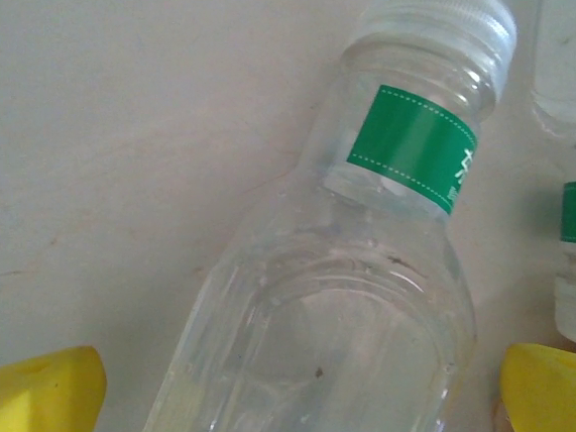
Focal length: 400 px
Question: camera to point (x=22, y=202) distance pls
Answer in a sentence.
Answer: The depth of point (x=22, y=202) is 11.5 cm.

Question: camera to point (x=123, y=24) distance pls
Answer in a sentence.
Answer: The depth of point (x=123, y=24) is 11.8 cm.

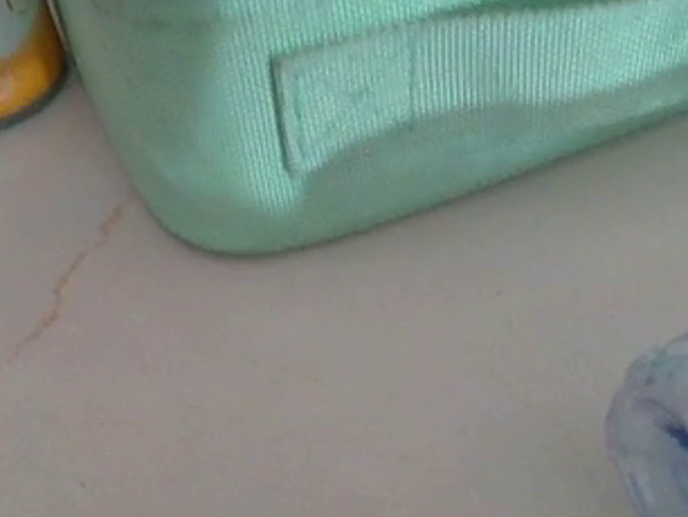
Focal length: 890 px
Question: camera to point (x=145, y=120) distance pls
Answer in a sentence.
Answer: The depth of point (x=145, y=120) is 19.8 cm.

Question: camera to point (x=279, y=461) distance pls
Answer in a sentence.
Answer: The depth of point (x=279, y=461) is 18.9 cm.

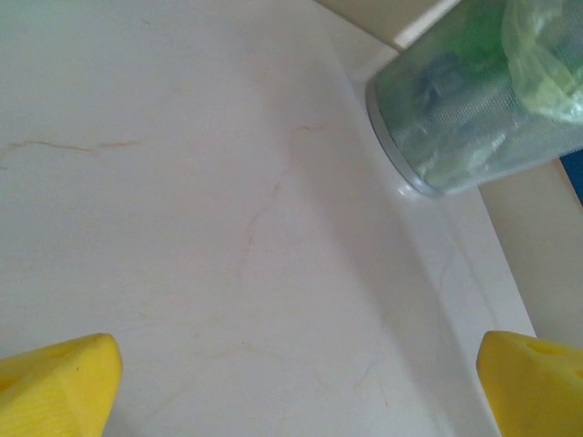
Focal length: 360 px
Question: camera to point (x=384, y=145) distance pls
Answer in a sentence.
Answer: The depth of point (x=384, y=145) is 47.0 cm.

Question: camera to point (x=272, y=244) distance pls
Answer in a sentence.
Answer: The depth of point (x=272, y=244) is 29.1 cm.

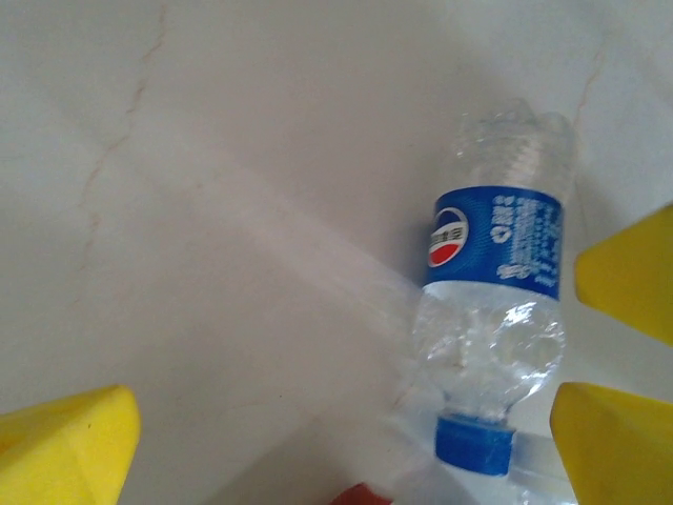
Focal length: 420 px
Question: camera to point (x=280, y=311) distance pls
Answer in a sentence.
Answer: The depth of point (x=280, y=311) is 17.9 cm.

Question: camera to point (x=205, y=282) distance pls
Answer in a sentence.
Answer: The depth of point (x=205, y=282) is 17.1 cm.

